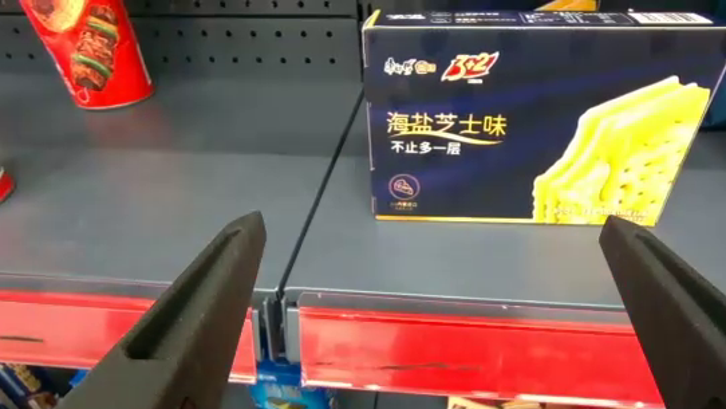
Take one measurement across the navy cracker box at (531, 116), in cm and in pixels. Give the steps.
Physical span ≈ 16.3 cm
Opposite edges: (369, 115), (701, 119)
Span in the image = sqrt((701 - 369)^2 + (119 - 115)^2) = 332 px
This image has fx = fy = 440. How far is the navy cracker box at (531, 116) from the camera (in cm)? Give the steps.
Distance = focal length * physical span / span in the image = 440 * 16.3 / 332 = 21.6 cm
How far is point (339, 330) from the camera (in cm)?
21.5
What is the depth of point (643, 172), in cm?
23.1
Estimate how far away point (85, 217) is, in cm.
26.9
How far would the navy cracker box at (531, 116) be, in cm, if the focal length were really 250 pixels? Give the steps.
Distance = focal length * physical span / span in the image = 250 * 16.3 / 332 = 12.3 cm
